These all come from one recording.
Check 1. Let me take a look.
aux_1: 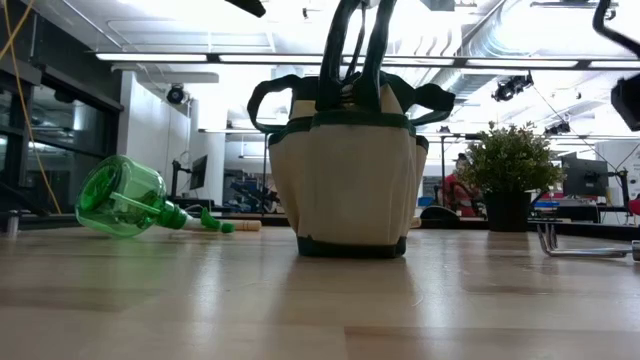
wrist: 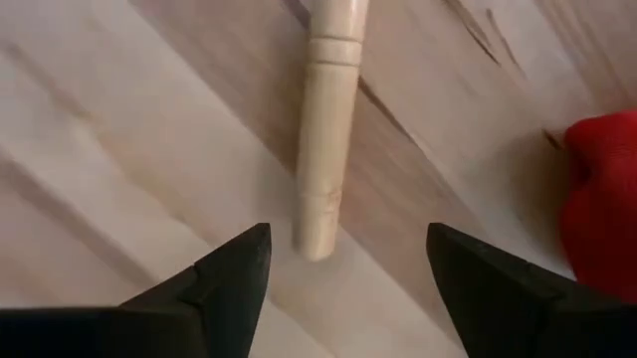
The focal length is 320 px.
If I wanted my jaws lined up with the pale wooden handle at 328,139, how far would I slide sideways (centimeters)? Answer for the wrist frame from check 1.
0.9 cm left
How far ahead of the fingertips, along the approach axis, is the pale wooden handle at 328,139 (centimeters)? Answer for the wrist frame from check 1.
1.4 cm
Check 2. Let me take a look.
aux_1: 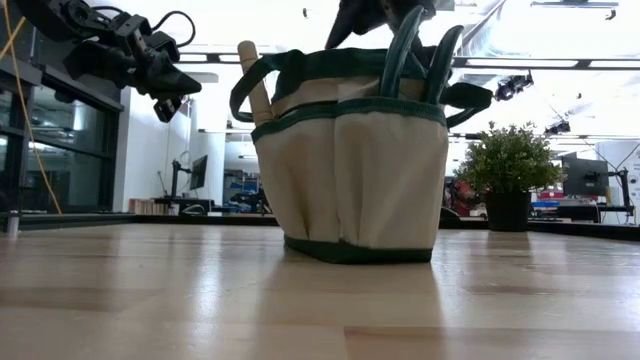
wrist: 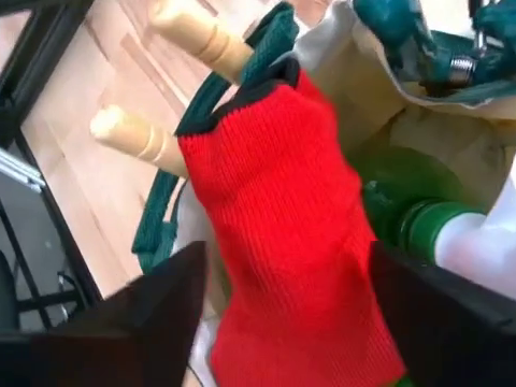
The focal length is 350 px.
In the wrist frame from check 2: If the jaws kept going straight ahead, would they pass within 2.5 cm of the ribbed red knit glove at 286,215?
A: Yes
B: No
A
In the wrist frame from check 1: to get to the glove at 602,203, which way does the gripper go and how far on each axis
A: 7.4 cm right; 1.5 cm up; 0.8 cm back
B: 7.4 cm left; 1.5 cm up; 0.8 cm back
A
